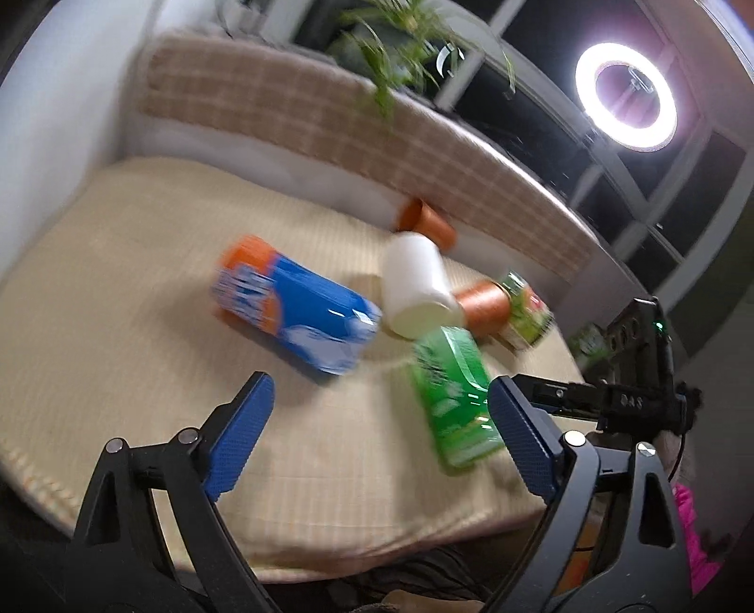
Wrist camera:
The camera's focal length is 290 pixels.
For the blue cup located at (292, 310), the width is 6 cm.
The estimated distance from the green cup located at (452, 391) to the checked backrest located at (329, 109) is 37 cm.
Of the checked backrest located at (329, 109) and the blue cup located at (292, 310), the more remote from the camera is the checked backrest.
